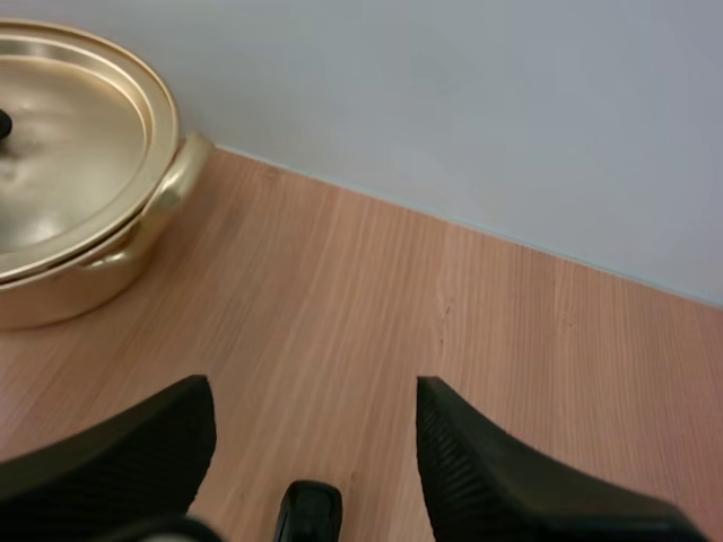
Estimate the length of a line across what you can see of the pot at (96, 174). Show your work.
True size ≈ 14.4 cm
Edges: (106, 41), (106, 300)
Apparent size = 300 - 41 = 259 px
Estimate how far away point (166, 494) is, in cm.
9.7
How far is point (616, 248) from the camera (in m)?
0.305
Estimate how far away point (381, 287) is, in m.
0.282
